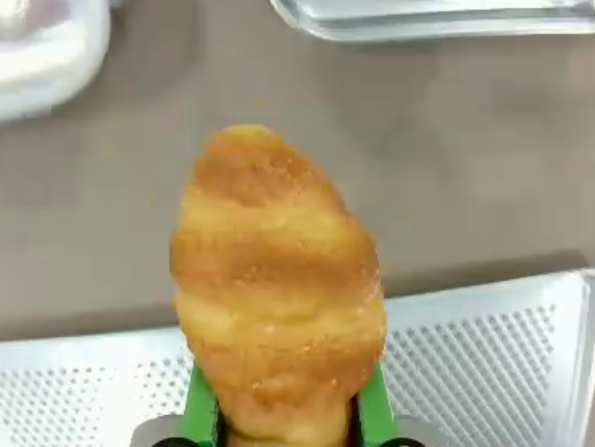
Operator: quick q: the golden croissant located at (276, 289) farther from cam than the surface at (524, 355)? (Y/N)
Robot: N
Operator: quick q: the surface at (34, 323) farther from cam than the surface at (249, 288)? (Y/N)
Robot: Y
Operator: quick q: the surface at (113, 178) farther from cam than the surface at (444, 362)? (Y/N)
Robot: N
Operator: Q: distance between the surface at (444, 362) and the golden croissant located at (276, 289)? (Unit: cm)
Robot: 24.5
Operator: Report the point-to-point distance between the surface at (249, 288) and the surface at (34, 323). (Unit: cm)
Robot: 24.5
